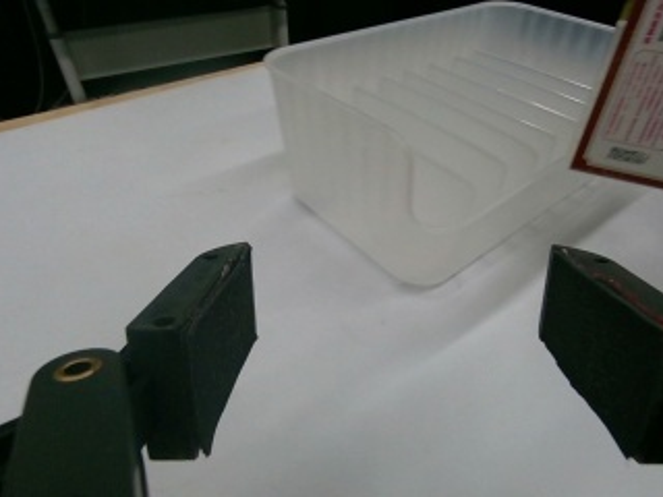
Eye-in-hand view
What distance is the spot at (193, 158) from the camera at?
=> ~35.0 centimetres
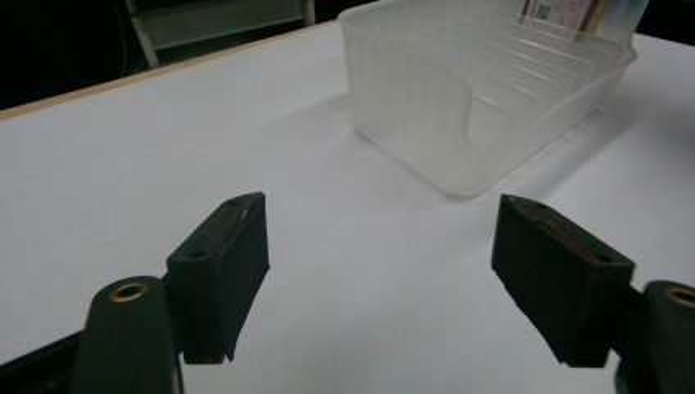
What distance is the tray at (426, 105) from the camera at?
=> ~21.8 centimetres
